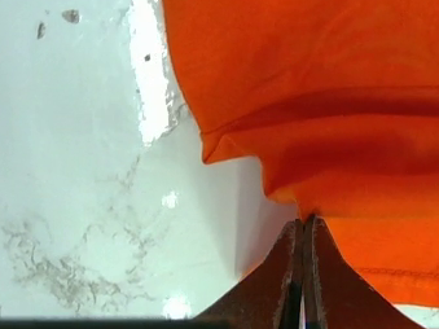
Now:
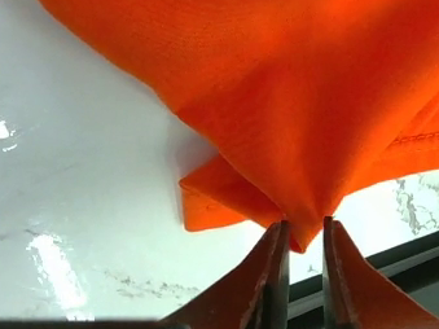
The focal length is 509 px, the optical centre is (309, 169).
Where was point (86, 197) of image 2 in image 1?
[210, 285]
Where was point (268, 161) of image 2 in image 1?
hidden
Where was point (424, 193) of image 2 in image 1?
out of view
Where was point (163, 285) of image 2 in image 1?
out of view
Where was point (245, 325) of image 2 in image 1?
on the gripper
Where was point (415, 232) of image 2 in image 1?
out of view
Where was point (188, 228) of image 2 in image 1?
hidden
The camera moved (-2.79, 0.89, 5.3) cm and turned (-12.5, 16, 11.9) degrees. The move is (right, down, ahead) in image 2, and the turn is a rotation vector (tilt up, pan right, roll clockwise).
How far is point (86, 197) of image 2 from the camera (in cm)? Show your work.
Same point in image 1: (210, 285)
Lens distortion: small
Without the rotation = (210, 285) rotated by (12.5, -16, -11.9) degrees = (73, 212)
Parallax in y = 212 - 197 = 15 px
Pixels from centre = 212 - 169 = 43 px
Depth = (focal length × move down - pixels from centre × move ahead) / parallax = (509 × 0.89 - 43 × 5.3) / 15 = (453.01 - 227.9) / 15 = 225.11 / 15 = 15.0 cm
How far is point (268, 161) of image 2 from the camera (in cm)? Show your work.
Same point in image 1: hidden, so can't triangulate
Depth ≈ 15.3 cm
